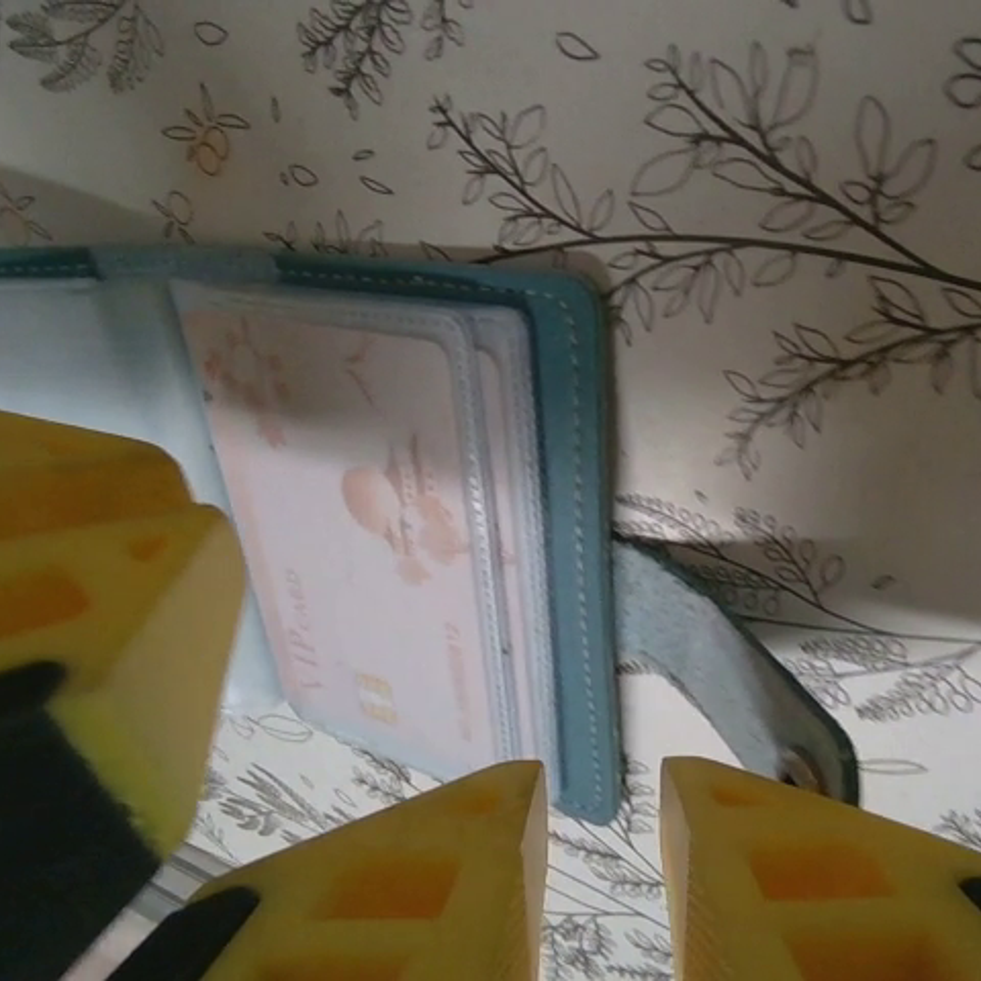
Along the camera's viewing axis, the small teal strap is 115 mm out.
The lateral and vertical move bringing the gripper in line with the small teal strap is 17 mm right and 1 mm up.
